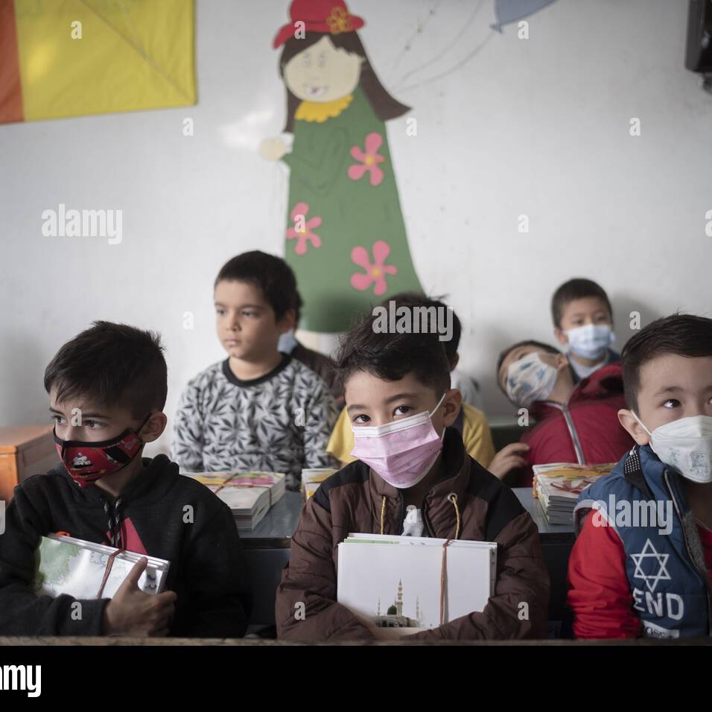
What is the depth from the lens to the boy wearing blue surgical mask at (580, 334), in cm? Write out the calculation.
Opposite edges: (564, 282), (606, 365)
Actual size across the view ≈ 32.5 cm
Apparent size = √((606 − 564)² + (365 − 282)²) = 93 px
Focal length ≈ 660 px
Depth = focal length × actual size ÷ apparent size = 660 × 32.5 ÷ 93 = 230.6 cm
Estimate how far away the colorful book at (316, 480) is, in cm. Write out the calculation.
Opposite edges: (304, 499), (335, 468)
Actual size across the view ≈ 9.0 cm
Apparent size = √((335 − 304)² + (499 − 468)²) = 44 px
Depth = focal length × actual size ÷ apparent size = 660 × 9.0 ÷ 44 = 135.0 cm
